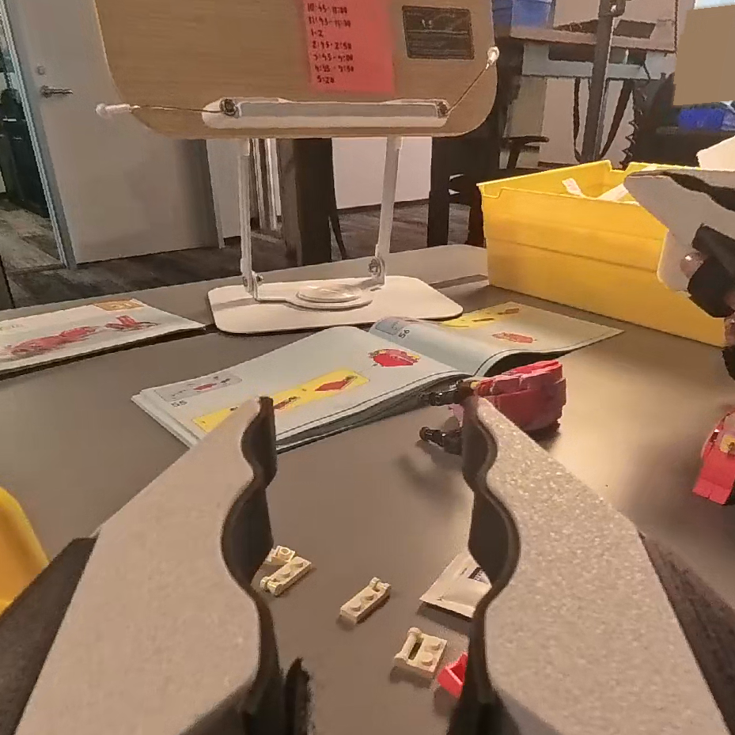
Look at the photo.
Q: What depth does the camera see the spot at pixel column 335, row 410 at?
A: approx. 15.3 inches
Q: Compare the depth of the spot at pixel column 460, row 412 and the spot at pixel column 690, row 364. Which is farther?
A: the spot at pixel column 690, row 364
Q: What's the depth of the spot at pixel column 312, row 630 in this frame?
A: approx. 8.7 inches
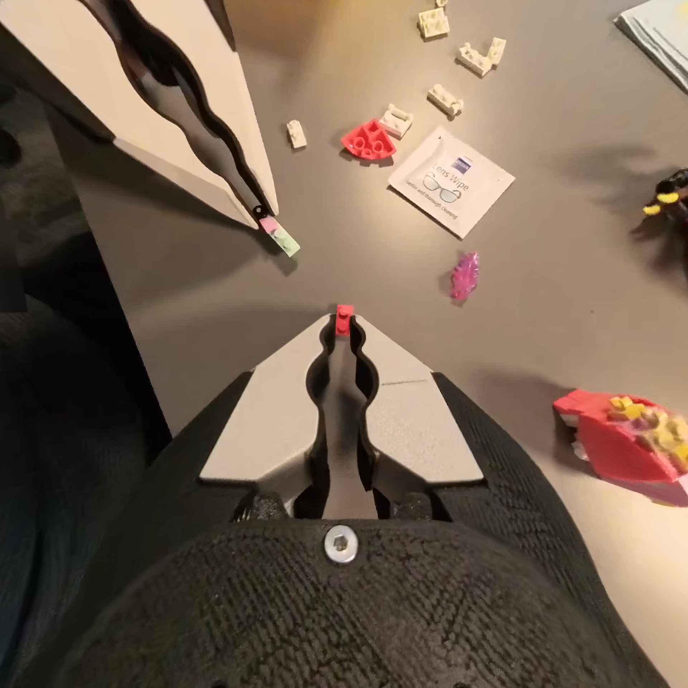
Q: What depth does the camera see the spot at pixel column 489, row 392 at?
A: approx. 5.8 inches
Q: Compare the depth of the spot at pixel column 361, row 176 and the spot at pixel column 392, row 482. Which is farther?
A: the spot at pixel column 361, row 176
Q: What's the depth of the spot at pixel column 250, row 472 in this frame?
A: approx. 2.6 inches
